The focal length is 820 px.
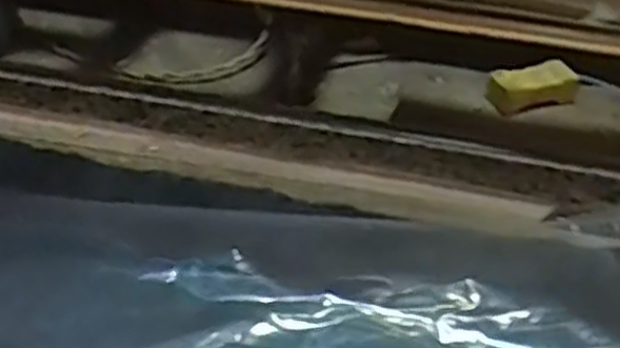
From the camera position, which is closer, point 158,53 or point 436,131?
point 436,131

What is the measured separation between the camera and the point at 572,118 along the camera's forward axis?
0.48m

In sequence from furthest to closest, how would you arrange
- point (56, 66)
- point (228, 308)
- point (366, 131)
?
point (56, 66)
point (366, 131)
point (228, 308)

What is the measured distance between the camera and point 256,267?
0.40 metres

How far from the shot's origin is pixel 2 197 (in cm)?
42.3

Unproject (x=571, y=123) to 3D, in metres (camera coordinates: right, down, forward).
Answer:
(0.151, -0.029, 0.473)

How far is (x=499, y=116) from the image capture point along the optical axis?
481 mm

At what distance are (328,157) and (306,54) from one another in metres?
0.07

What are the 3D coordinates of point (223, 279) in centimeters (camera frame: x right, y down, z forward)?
(-4.2, 5.1, 39.5)

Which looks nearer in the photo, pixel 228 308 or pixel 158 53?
pixel 228 308

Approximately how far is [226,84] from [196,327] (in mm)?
213

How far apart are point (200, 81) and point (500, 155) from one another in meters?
0.20

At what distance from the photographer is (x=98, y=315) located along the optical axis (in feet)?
1.25

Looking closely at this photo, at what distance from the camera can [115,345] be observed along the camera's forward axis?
368 mm

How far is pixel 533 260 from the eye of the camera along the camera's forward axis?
40.3 centimetres

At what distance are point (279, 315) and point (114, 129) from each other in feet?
0.58

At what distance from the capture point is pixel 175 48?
0.58 meters

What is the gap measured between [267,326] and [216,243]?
0.165 ft

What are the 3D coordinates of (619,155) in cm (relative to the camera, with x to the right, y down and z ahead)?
(16.9, -1.0, 44.6)

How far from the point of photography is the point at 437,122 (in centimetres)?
47.3

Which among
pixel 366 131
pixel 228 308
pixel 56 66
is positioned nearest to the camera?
pixel 228 308

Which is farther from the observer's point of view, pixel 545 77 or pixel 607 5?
pixel 545 77
